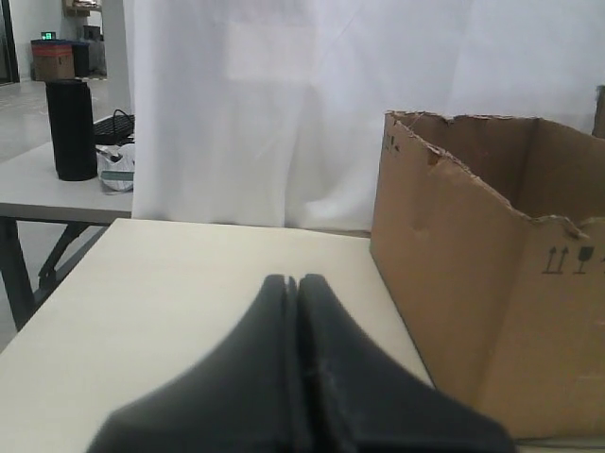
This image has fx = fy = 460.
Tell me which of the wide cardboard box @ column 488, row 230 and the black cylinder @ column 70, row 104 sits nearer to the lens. the wide cardboard box
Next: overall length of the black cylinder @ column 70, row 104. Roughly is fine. roughly 177 millimetres
